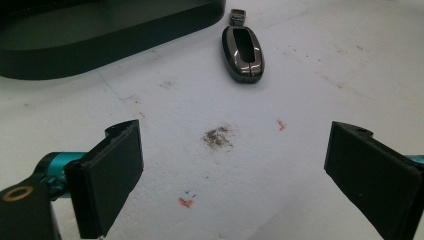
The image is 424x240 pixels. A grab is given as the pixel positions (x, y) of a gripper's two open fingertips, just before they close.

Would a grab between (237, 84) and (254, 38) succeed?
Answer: Yes

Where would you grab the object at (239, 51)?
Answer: [[212, 57], [267, 56]]

